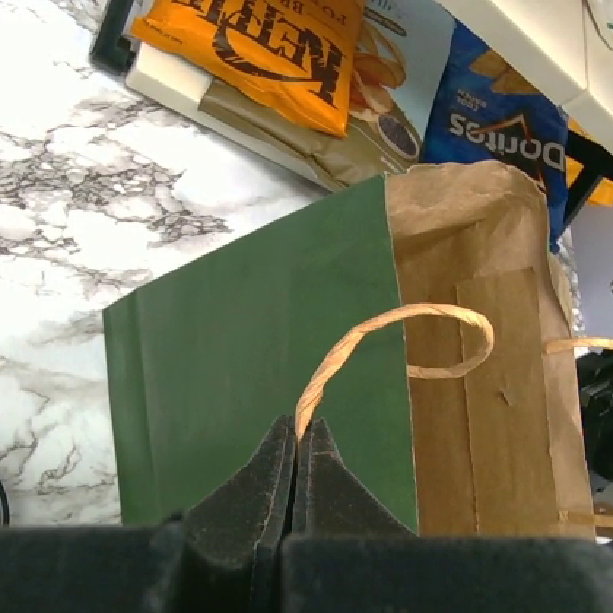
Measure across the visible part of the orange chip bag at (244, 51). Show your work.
Physical span ≈ 17.2 cm
Edges: (133, 35), (353, 68)
Apparent span = √((353 − 133)² + (68 − 35)²) = 222 px
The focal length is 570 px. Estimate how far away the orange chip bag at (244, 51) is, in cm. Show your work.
Depth = focal length × physical span / apparent span = 570 × 17.2 / 222 = 44.2 cm
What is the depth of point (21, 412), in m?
0.355
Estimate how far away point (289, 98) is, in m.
0.437
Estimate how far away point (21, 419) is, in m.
0.354
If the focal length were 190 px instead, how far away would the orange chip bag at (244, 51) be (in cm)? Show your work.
Depth = focal length × physical span / apparent span = 190 × 17.2 / 222 = 14.7 cm
